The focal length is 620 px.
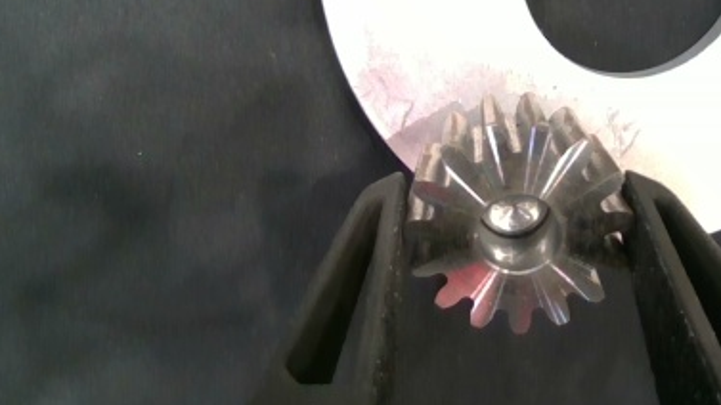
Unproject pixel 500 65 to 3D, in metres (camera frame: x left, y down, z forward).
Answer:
(-0.032, -0.031, 0.139)

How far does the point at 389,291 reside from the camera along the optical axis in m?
0.091

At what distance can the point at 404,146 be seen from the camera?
149mm

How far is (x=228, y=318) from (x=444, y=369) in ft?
0.207

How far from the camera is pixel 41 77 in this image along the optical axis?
16.3 centimetres

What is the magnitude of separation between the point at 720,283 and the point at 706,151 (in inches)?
2.56

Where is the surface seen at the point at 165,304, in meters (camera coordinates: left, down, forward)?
(0.054, 0.029, 0.183)

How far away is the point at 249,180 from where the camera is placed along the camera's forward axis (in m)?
0.165

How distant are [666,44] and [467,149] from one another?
0.060 metres

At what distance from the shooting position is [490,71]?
0.457ft

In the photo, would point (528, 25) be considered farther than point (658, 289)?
Yes

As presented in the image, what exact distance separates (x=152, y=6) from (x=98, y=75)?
0.022 metres

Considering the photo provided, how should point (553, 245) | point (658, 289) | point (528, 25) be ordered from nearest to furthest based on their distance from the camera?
point (658, 289)
point (553, 245)
point (528, 25)

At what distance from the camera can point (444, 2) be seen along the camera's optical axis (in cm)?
13.6

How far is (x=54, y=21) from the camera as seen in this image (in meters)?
0.157

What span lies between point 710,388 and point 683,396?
0.035 feet

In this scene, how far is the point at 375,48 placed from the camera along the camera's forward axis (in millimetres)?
142

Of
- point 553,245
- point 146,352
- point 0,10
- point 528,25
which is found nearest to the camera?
point 553,245

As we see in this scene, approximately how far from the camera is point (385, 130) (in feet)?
0.486

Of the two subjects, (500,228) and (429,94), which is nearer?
(500,228)

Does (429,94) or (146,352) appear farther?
(146,352)

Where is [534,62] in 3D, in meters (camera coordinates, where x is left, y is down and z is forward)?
(-0.039, -0.032, 0.137)

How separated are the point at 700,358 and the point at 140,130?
138mm
